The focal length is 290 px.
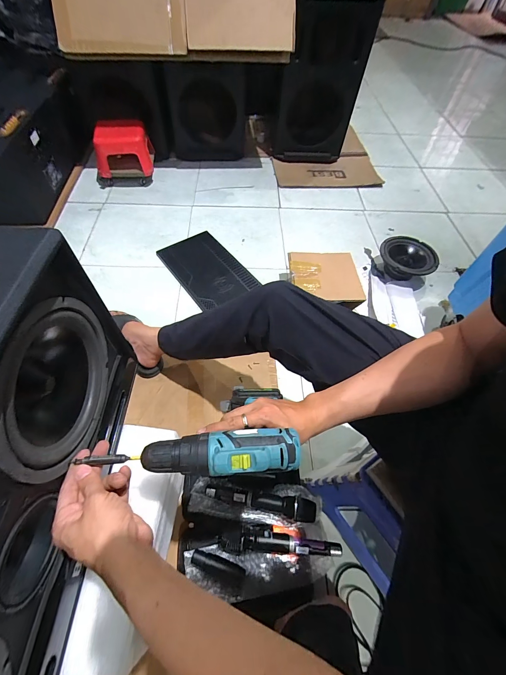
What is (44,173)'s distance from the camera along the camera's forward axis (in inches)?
47.11

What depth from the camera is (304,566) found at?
2.026 ft

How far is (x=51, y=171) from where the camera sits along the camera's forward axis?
1.23m

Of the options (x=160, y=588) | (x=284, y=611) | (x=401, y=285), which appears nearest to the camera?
(x=160, y=588)

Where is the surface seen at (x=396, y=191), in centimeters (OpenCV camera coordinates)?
(76.2, -78.9, 155.0)

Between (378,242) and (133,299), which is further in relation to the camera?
(378,242)

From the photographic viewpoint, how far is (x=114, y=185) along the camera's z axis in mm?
1378

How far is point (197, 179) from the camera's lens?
4.920 feet

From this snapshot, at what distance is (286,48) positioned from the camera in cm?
116.0

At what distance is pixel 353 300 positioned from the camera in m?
0.94

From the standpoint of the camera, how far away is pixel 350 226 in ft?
4.46

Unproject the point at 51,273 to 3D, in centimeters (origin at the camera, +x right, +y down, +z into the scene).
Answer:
(-21.4, -6.9, 29.6)

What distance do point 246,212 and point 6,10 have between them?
5.191 ft

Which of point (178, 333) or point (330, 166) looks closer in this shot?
point (178, 333)

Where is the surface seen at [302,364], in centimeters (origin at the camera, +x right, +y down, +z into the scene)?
(8.5, 4.5, 50.1)

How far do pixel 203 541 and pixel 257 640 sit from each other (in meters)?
0.46

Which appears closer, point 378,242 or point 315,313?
point 315,313

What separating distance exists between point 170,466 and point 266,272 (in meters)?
0.93

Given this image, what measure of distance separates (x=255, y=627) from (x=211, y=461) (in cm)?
14.7

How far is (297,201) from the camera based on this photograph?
141.3 cm

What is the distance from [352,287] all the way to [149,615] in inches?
35.02

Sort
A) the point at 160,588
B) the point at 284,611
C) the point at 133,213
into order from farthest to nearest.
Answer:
the point at 133,213 → the point at 284,611 → the point at 160,588

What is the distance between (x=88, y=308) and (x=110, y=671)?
1.437 ft
